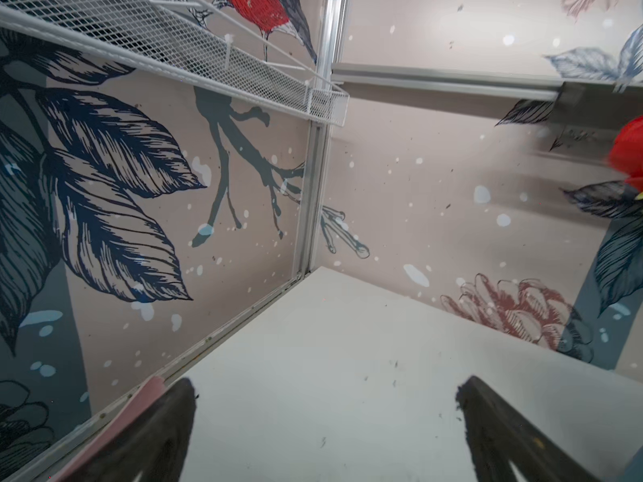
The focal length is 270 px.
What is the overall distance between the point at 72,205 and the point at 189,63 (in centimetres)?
17.3

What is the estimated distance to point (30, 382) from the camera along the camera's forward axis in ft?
0.881

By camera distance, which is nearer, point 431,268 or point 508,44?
point 508,44

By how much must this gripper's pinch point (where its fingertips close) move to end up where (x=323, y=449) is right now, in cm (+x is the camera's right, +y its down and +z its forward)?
(0.1, 15.4, 19.2)

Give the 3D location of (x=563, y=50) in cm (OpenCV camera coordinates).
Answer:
(39.6, -29.1, 42.7)

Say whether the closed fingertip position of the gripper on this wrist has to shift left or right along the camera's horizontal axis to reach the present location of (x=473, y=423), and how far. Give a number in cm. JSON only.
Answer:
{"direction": "right", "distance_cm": 4.7}

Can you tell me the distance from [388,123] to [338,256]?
30.6 centimetres

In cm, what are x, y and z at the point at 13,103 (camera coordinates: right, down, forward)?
(-23.7, -9.9, 21.1)

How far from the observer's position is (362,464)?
279 millimetres

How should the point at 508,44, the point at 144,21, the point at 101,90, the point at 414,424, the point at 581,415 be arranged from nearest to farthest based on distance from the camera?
the point at 144,21 < the point at 101,90 < the point at 414,424 < the point at 581,415 < the point at 508,44

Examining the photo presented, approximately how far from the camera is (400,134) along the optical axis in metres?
0.557

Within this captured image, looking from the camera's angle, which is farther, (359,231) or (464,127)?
(359,231)

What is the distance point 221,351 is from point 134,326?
4.37 inches

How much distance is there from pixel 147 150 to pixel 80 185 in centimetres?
7.4

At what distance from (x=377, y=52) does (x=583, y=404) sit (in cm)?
65.7

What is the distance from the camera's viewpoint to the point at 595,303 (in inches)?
18.91

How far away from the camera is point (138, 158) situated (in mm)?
303

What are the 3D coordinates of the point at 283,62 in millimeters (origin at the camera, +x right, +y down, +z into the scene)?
(-65, -292, 468)

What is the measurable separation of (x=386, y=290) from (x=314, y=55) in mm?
491

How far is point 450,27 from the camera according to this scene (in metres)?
0.480

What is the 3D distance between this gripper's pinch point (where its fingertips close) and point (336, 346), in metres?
0.354

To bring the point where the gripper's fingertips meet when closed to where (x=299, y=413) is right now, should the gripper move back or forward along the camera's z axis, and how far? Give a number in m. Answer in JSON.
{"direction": "forward", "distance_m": 0.223}

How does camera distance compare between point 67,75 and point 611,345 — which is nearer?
point 67,75

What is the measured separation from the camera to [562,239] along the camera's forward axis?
1.588 feet

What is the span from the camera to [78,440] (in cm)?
30.7

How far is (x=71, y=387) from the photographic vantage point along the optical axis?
301 mm

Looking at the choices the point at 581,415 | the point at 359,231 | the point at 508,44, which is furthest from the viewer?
the point at 359,231
